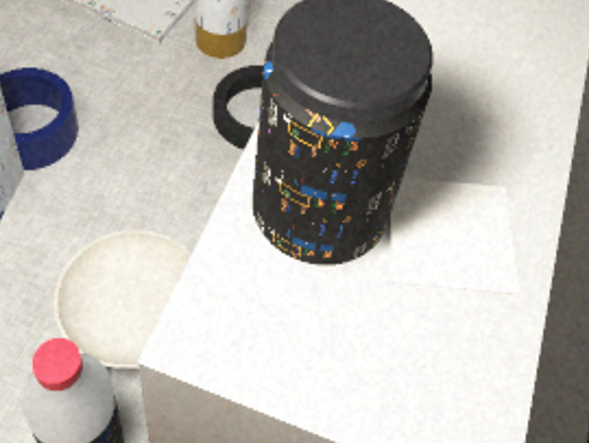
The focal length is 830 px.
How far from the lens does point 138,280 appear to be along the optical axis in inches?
30.94

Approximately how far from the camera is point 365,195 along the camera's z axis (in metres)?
0.444

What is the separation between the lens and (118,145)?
86.9cm

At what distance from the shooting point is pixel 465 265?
0.517 meters

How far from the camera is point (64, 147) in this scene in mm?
845

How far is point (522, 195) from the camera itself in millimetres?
551

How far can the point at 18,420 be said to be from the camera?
2.345ft

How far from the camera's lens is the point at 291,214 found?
0.467 m

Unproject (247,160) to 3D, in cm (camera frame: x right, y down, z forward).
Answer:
(-3.1, -4.1, 54.6)
